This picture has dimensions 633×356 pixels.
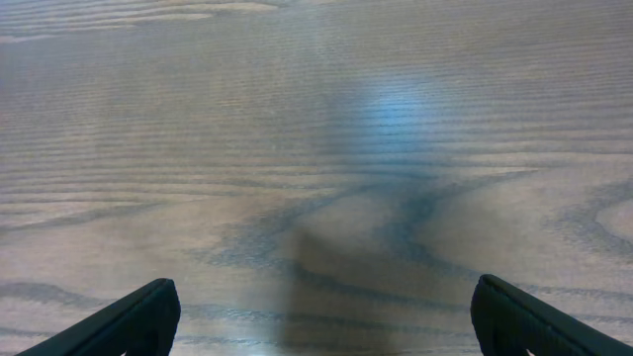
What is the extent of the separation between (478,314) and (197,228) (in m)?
0.176

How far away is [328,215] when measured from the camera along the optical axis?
207 millimetres

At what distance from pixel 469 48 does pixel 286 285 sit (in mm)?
221

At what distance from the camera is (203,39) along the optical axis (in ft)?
0.925

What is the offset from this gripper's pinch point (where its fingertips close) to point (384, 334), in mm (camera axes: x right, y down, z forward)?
(37, 52, 81)

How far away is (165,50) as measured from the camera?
11.06 inches

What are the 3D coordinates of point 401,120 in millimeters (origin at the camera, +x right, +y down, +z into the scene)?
(58, -42, 229)

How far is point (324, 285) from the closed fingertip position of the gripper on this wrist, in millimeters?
99

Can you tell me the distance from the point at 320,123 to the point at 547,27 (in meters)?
0.195

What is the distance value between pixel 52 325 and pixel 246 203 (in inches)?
5.50

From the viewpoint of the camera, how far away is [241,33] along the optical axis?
0.280 meters

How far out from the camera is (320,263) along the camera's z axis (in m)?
0.195

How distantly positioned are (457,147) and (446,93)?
0.045 metres

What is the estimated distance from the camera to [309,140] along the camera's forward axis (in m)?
0.230

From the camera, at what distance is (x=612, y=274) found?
176 millimetres

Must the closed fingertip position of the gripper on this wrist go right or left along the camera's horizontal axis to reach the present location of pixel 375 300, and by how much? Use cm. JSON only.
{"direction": "right", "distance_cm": 3.3}

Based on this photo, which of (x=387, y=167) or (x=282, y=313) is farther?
(x=387, y=167)

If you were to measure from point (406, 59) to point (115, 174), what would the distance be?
0.237 metres

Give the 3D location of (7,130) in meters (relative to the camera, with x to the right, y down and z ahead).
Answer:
(-0.258, -0.041, 0.263)

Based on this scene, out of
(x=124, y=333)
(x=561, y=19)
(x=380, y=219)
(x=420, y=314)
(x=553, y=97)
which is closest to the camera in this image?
(x=124, y=333)

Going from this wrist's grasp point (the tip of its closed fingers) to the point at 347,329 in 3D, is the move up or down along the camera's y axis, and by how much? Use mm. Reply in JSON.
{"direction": "down", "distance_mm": 51}

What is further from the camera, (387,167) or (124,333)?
(387,167)

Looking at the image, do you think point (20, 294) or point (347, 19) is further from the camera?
point (347, 19)

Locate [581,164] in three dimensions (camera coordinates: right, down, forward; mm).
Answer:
(167, -9, 203)

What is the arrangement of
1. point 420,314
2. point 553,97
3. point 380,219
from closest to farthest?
point 420,314 → point 380,219 → point 553,97

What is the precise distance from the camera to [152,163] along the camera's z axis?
236mm

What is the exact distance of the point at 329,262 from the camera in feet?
0.640
